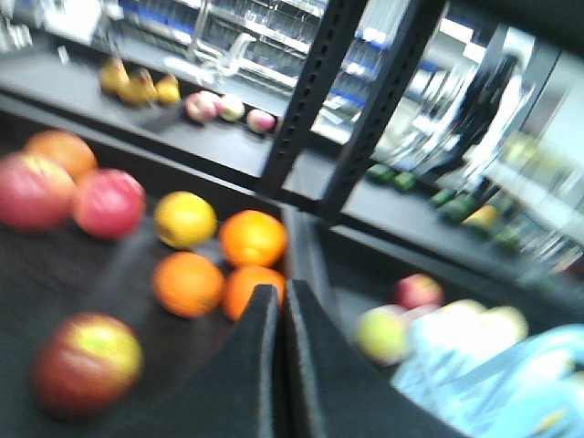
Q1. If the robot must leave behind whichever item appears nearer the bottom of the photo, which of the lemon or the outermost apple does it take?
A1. The lemon.

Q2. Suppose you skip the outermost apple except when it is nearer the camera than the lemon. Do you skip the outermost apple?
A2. No.

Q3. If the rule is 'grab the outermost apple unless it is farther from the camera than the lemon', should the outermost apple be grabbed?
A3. Yes.

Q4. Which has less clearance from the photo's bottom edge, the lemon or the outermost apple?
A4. The outermost apple.

